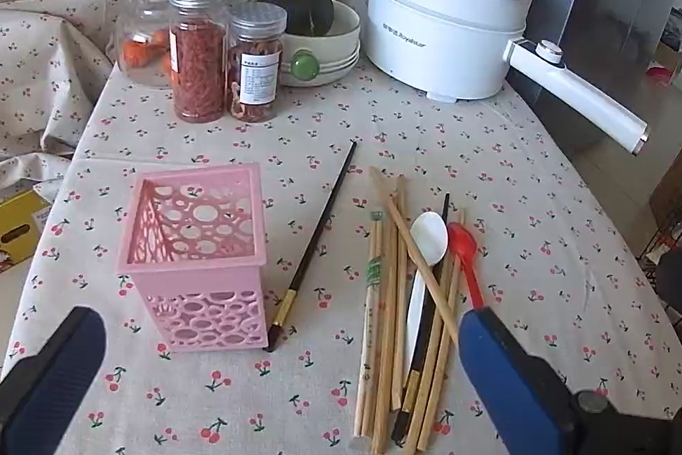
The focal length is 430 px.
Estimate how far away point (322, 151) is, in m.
0.438
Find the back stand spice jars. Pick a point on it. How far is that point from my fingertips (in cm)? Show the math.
Where the fingertips would meet: pixel (279, 303), depth ≈ 13.1 cm
Back stand spice jars: pixel (198, 53), depth ≈ 39.8 cm
Forward = object depth - fingertip depth = 39.8 - 13.1 = 26.7 cm
Right of the fingertips ≈ -7.9 cm
Down from the fingertips ≈ -16.9 cm
Distance = sqrt(forward^2 + right^2 + down^2) = sqrt(26.7^2 + (-7.9)^2 + (-16.9)^2) = 32.6 cm
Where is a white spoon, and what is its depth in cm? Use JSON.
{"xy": [429, 237], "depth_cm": 34.8}
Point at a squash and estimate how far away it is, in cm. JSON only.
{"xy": [310, 32], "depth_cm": 48.3}
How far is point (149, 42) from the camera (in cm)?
47.1
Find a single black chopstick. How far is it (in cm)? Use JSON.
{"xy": [308, 251], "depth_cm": 33.9}
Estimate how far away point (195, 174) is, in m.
0.255
